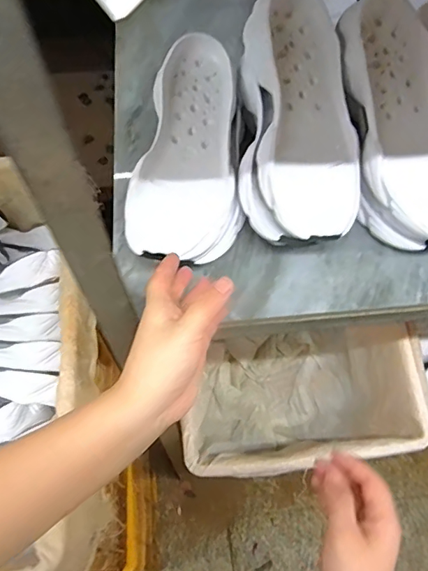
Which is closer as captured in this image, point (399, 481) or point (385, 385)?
point (385, 385)

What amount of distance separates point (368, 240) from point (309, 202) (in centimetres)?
10.6

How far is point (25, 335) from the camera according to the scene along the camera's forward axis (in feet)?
2.565

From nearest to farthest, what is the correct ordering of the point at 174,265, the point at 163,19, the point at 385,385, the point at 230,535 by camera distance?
the point at 174,265 → the point at 163,19 → the point at 385,385 → the point at 230,535

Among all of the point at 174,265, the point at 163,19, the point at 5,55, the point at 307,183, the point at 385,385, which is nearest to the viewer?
the point at 5,55

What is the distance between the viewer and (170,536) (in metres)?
1.221

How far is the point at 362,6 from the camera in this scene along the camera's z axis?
51.6cm

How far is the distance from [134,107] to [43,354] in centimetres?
39.3

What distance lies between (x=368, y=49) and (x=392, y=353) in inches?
23.28

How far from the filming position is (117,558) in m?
0.838

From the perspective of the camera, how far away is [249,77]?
1.794 ft

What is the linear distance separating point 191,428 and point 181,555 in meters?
0.550

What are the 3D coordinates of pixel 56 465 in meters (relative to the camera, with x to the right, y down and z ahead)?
(-0.106, 0.122, 0.319)

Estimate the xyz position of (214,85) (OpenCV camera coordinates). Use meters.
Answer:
(0.002, -0.233, 0.569)

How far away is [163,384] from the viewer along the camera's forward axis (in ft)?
1.078

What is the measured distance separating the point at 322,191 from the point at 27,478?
1.214 feet

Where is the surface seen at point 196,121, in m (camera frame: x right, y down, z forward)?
(-0.019, -0.185, 0.551)

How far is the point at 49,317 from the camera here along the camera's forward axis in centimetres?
79.8

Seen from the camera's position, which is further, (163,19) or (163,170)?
(163,19)

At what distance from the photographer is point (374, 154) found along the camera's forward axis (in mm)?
501

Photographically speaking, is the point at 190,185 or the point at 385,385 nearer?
the point at 190,185

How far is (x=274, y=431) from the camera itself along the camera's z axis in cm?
121.2

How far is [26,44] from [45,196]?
101mm
